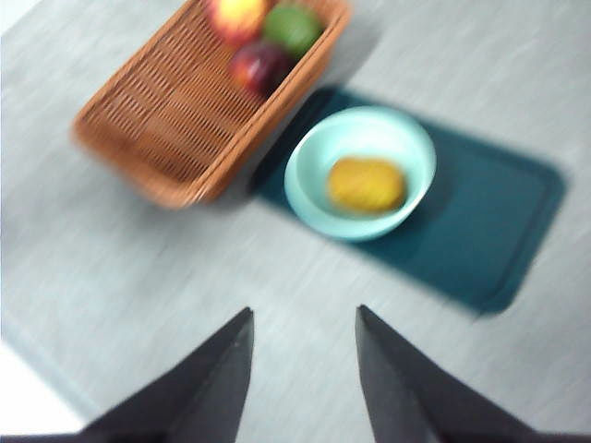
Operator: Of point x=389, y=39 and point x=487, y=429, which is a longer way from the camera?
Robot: Point x=389, y=39 is further away.
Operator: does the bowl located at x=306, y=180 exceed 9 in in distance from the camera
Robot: yes
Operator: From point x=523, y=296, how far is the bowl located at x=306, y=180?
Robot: 8.1 in or so.
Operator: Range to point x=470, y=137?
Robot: Its depth is about 16.1 in.
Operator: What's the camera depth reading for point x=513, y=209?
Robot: Somewhere near 14.6 in.
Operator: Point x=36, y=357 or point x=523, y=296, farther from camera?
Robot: It's point x=36, y=357.
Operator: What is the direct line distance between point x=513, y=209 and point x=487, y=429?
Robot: Roughly 13.6 in.
